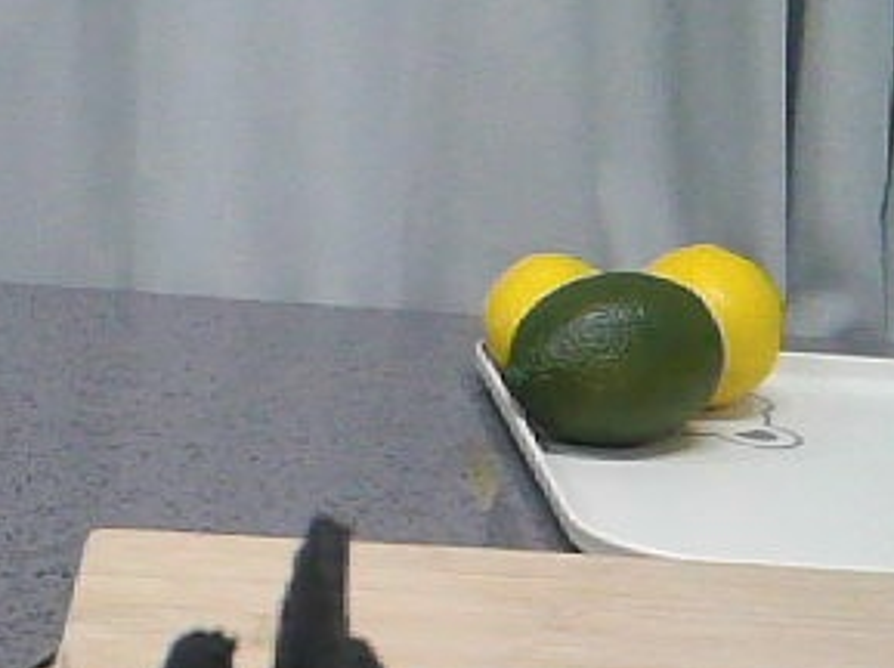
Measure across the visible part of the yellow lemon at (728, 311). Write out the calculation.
Actual span ~ 6.3 cm
Endpoints: (698, 245), (761, 383)
Apparent span = sqrt((761 - 698)**2 + (383 - 245)**2) = 152 px
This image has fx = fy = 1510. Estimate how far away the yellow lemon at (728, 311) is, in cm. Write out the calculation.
Depth = focal length * actual span / apparent span = 1510 * 6.3 / 152 = 62.6 cm
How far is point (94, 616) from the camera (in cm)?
36.5
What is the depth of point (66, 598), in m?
0.412
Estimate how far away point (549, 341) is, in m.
0.553
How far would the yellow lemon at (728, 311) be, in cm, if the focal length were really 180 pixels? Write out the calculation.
Depth = focal length * actual span / apparent span = 180 * 6.3 / 152 = 7.5 cm
